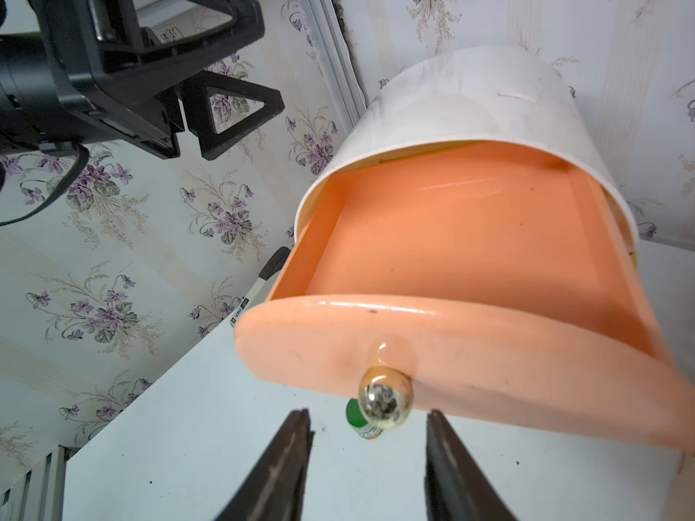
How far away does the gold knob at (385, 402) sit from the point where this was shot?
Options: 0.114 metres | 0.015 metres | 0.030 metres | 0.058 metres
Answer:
0.114 metres
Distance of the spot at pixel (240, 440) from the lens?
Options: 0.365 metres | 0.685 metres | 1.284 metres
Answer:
0.365 metres
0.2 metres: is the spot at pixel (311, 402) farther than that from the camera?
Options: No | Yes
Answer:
Yes
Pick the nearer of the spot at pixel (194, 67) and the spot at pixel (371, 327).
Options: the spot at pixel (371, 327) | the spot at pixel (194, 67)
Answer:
the spot at pixel (371, 327)
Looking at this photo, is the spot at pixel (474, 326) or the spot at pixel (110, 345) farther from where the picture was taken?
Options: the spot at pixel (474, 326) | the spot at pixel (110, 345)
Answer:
the spot at pixel (110, 345)
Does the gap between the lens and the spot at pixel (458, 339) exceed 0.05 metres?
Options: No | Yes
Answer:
Yes
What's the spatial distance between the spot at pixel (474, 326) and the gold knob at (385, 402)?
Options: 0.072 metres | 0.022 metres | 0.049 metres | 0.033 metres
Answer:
0.049 metres
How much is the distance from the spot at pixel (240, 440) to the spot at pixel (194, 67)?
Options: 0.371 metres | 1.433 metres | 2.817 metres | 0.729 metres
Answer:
0.371 metres
